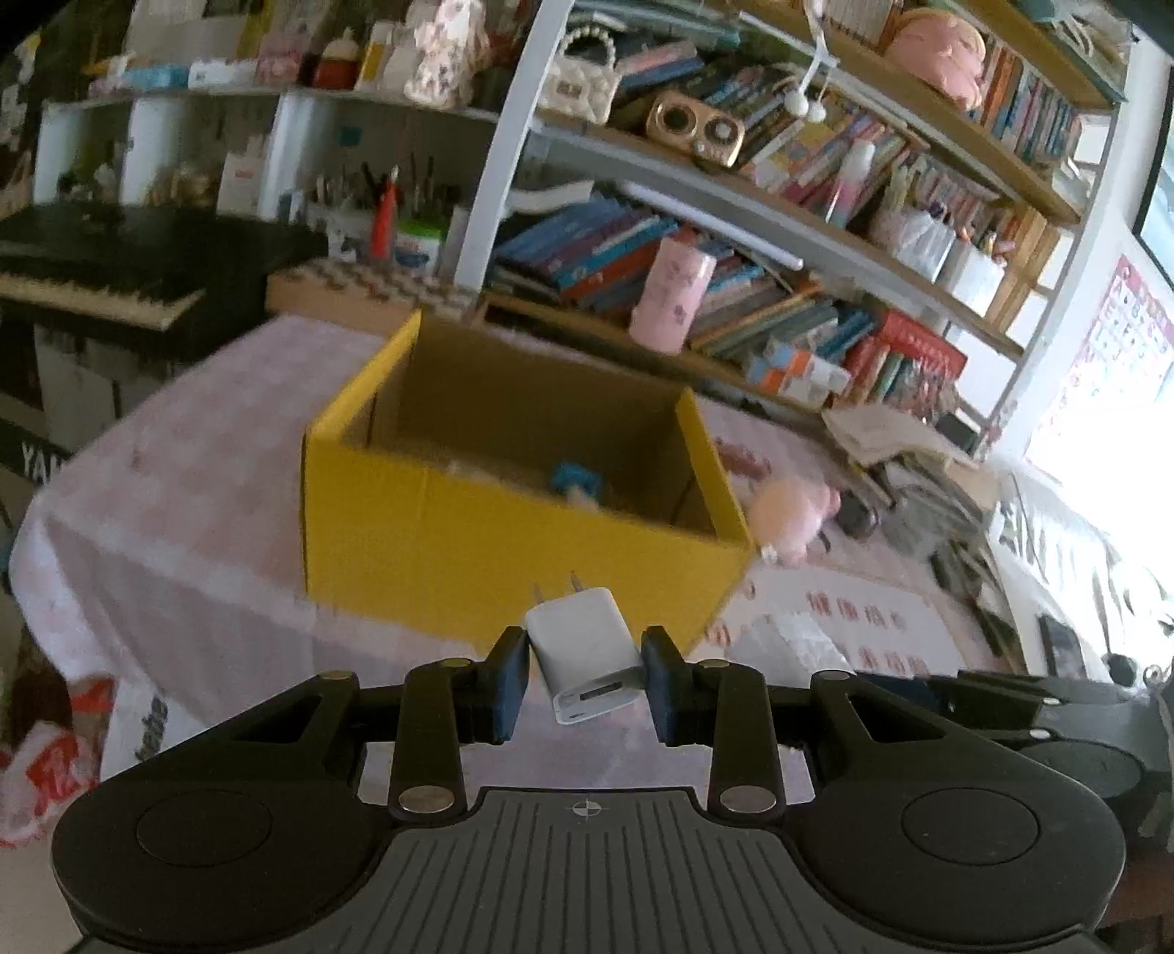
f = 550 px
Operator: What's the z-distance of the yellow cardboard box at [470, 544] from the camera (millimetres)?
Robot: About 272 mm.
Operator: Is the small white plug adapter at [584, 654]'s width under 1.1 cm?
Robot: no
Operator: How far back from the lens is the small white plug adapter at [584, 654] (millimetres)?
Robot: The depth is 134 mm.
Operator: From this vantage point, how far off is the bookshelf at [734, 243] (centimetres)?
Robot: I'd say 77.2 cm.
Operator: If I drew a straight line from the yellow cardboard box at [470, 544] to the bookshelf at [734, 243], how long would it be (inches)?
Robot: It's about 28.4 in.
